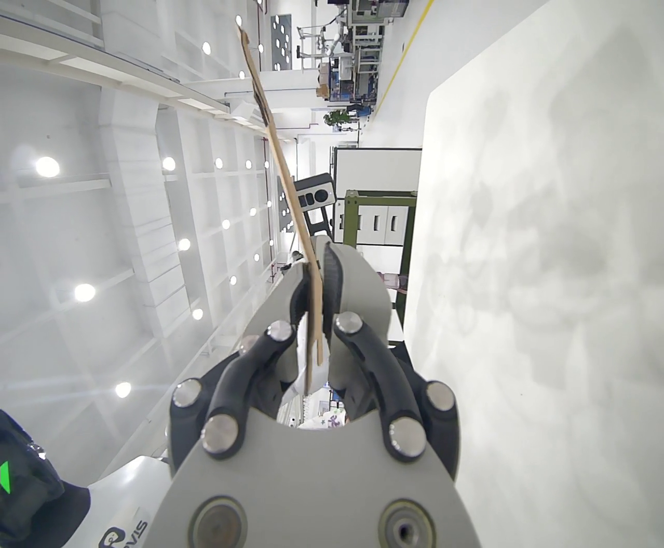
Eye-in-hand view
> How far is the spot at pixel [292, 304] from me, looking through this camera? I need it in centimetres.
9.8
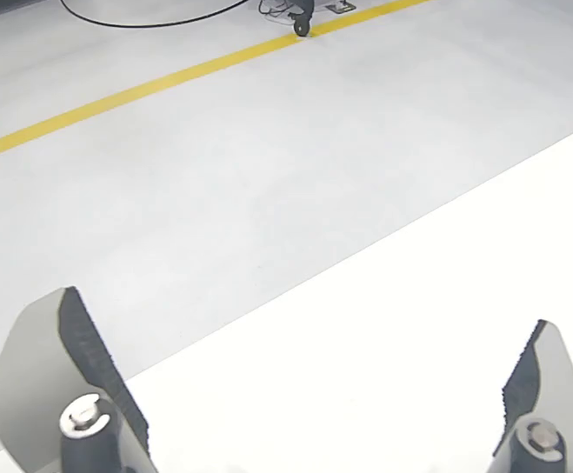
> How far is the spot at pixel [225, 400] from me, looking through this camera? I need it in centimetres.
27.7
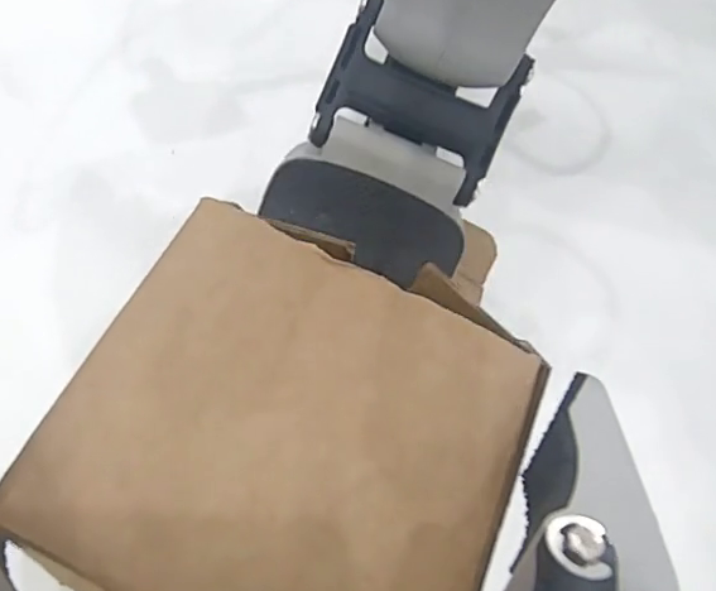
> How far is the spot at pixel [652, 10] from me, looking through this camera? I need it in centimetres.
39.2
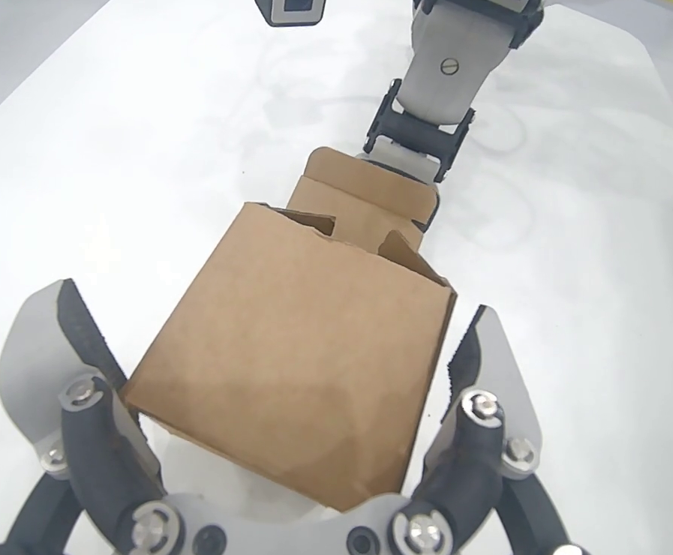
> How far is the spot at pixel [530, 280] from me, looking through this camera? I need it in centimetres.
24.4
